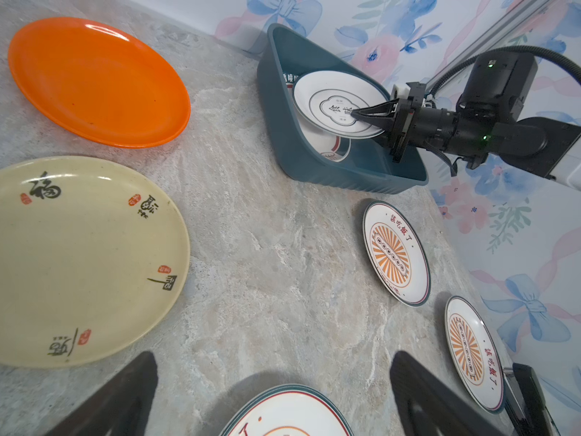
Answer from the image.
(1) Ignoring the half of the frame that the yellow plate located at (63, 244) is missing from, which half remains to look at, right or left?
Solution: left
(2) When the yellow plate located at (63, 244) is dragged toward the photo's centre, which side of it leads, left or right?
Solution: right
